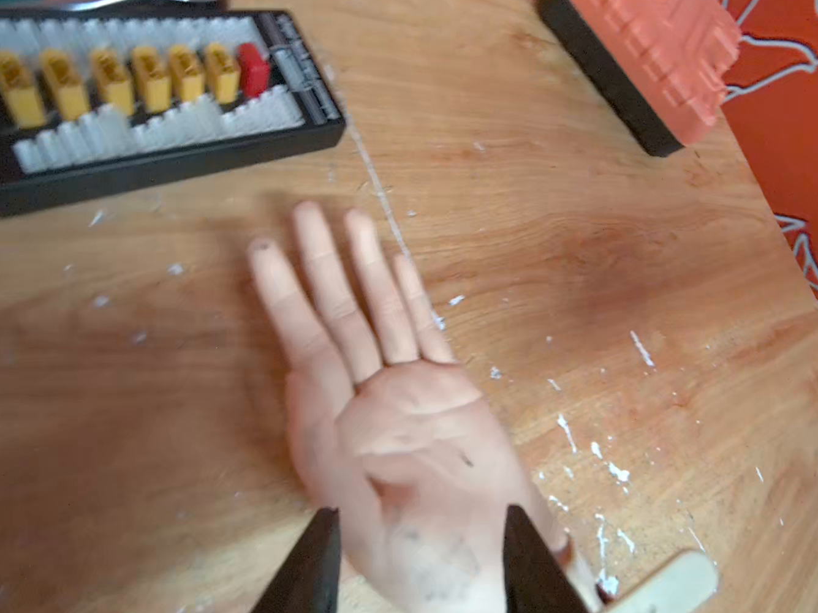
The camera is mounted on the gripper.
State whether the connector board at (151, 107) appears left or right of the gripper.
Left
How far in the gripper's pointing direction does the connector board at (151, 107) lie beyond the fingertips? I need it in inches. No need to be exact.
5 inches
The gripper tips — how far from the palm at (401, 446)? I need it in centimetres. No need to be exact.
6 centimetres
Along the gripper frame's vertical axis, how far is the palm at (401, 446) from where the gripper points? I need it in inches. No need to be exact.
Down 1 inch
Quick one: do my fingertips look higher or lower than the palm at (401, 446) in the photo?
Lower
